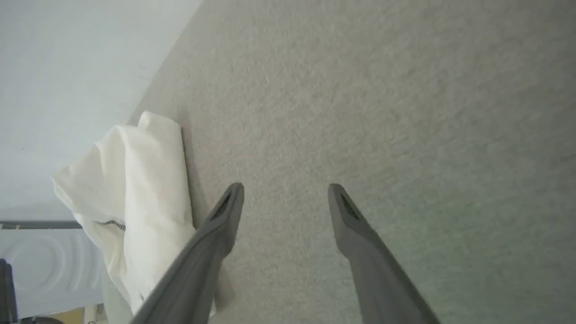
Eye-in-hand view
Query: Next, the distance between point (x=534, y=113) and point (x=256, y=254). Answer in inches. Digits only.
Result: 7.0
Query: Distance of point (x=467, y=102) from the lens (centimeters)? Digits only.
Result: 9.7
